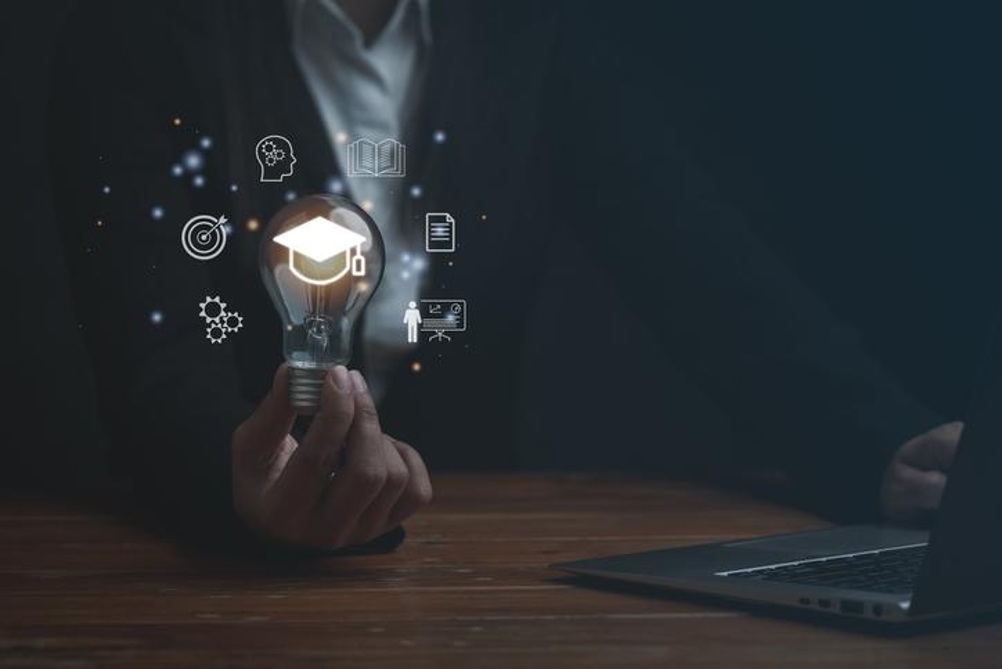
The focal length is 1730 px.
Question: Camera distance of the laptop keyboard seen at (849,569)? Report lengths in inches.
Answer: 31.1 in, roughly.

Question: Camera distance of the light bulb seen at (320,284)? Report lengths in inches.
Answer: 36.3 in, roughly.

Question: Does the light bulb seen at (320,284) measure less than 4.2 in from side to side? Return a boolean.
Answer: true

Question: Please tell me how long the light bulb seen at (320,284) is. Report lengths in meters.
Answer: Probably 0.114 m.

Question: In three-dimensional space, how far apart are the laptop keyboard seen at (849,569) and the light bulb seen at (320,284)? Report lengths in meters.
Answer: Estimated: 0.317 m.

